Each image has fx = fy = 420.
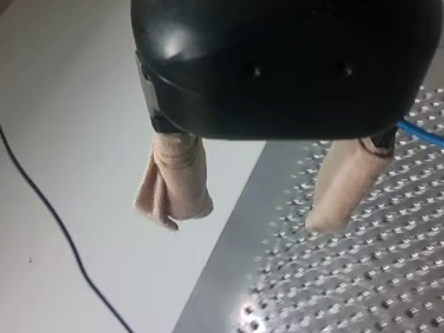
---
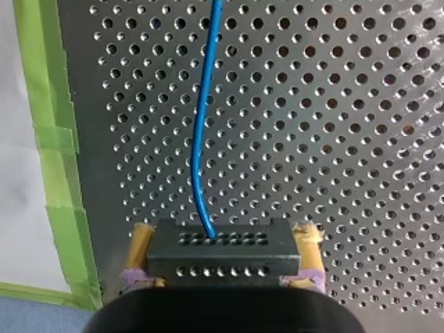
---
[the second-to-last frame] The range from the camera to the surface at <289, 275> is 394 mm.
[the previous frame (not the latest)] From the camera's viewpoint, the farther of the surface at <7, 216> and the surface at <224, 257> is the surface at <7, 216>.
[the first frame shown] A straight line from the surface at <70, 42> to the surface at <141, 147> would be 323 mm long.
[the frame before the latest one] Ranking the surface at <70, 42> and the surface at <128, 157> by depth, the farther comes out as the surface at <70, 42>.
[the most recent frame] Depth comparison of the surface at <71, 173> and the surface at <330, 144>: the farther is the surface at <71, 173>.
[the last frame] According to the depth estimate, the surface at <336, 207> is 377 mm from the camera.
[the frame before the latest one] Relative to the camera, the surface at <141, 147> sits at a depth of 551 mm.
